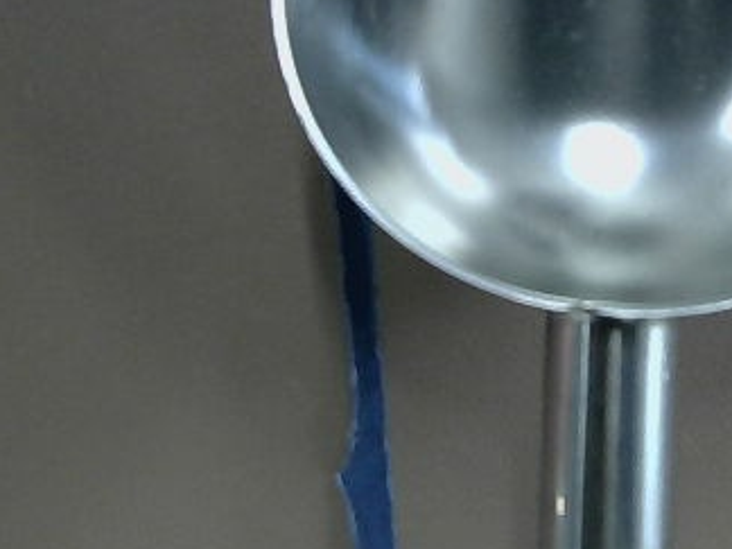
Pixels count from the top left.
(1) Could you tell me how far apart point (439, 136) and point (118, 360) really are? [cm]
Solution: 8.3
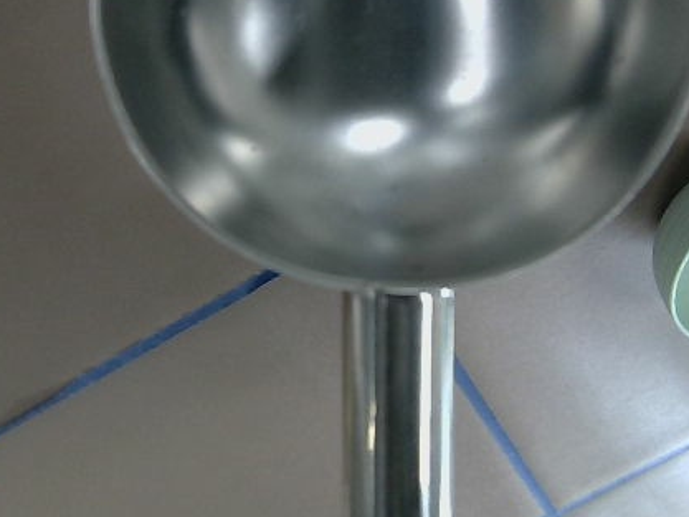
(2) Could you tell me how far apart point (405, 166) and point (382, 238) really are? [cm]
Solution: 1.2
